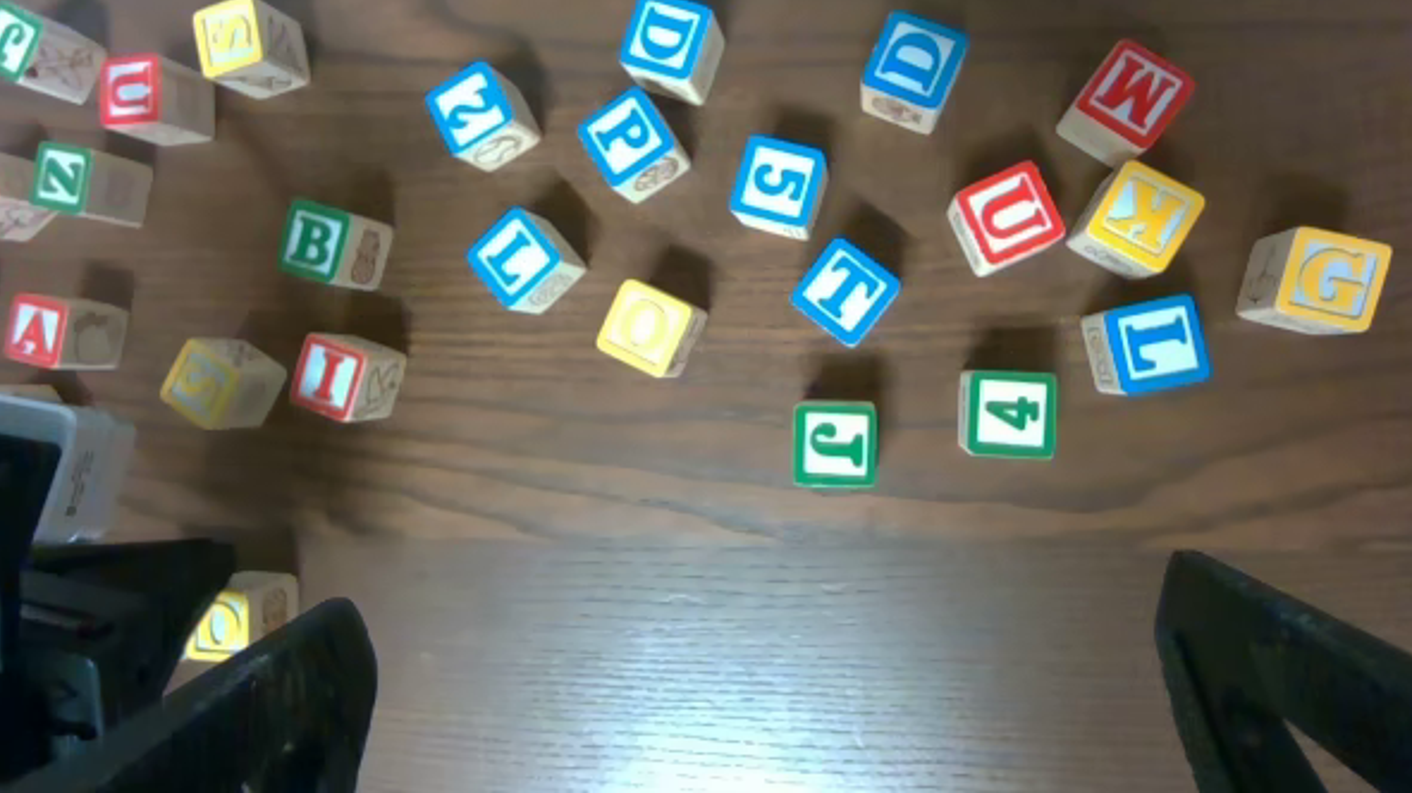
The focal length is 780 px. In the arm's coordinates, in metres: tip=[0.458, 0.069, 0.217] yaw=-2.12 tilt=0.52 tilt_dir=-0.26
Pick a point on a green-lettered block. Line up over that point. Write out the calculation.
Green-lettered block: pixel (832, 423)
Spot straight below the gripper: (825, 489)
Gap right in the picture ≈ 0.002 m
Gap up in the picture ≈ 0.024 m
Picture right, in the arm's axes = (cos(yaw), sin(yaw)) = (cos(-2.12), sin(-2.12)) = (-0.522, -0.853)
Picture up, in the arm's axes = (-sin(yaw), cos(yaw)) = (0.853, -0.522)
Move = gap right × picture right + gap up × picture up = 0.002 × (-0.522, -0.853) + 0.024 × (0.853, -0.522) = (0.019, -0.014) m
Target = tip + move = (0.458, 0.069) + (0.019, -0.014) = (0.477, 0.055) m
Distance to move = √(0.019² + (-0.014)²) = 0.024 m
Lined up before the move (within 0.02 m)? 0.024 ≥ 0.02, so no
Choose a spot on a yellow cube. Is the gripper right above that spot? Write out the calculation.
Yellow cube: pixel (1145, 206)
Spot straight below the gripper: (825, 489)
Gap right in the picture ≈ 0.112 m
Gap up in the picture ≈ 0.100 m
Picture right, in the arm's axes = (cos(yaw), sin(yaw)) = (cos(-2.12), sin(-2.12)) = (-0.522, -0.853)
Picture up, in the arm's axes = (-sin(yaw), cos(yaw)) = (0.853, -0.522)
Move = gap right × picture right + gap up × picture up = 0.112 × (-0.522, -0.853) + 0.100 × (0.853, -0.522) = (0.027, -0.148) m
Target = tip + move = (0.458, 0.069) + (0.027, -0.148) = (0.485, -0.079) m
Distance to move = √(0.027² + (-0.148)²) = 0.150 m
Lined up (within 0.02 m)? 0.150 ≥ 0.02, so no
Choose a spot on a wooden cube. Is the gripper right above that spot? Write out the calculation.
Wooden cube: pixel (254, 60)
Spot straight below the gripper: (825, 489)
Gap right in the picture ≈ -0.239 m
Gap up in the picture ≈ 0.175 m
Picture right, in the arm's axes = (cos(yaw), sin(yaw)) = (cos(-2.12), sin(-2.12)) = (-0.522, -0.853)
Picture up, in the arm's axes = (-sin(yaw), cos(yaw)) = (0.853, -0.522)
Move = gap right × picture right + gap up × picture up = -0.239 × (-0.522, -0.853) + 0.175 × (0.853, -0.522) = (0.274, 0.113) m
Target = tip + move = (0.458, 0.069) + (0.274, 0.113) = (0.732, 0.182) m
Distance to move = √(0.274² + 0.113²) = 0.296 m
Lined up (within 0.02 m)? 0.296 ≥ 0.02, so no
